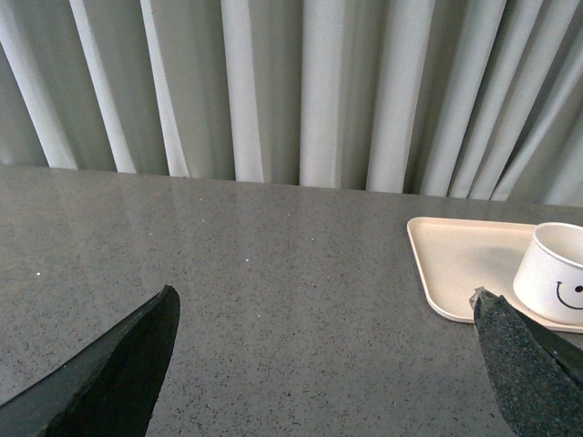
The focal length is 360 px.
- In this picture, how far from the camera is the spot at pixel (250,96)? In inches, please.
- 24.1 in
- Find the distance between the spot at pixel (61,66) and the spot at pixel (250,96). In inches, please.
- 14.5 in
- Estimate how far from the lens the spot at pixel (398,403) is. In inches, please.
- 12.9 in
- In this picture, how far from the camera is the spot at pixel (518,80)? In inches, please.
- 21.7 in
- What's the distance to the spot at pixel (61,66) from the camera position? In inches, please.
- 26.2 in
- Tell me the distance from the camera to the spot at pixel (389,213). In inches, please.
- 24.6 in
